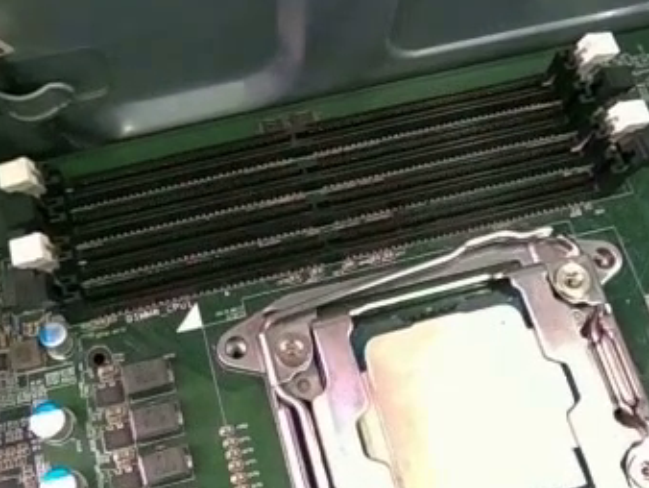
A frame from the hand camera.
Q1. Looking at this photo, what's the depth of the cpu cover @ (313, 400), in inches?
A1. 6.7 inches

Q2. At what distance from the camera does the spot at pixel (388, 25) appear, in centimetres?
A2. 19.3 centimetres

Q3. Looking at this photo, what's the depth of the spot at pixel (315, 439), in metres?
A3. 0.168 metres

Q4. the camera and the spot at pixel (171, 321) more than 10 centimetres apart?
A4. yes

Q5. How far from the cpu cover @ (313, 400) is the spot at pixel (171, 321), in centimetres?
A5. 4.0 centimetres

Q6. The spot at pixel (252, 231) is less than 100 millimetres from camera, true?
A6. no

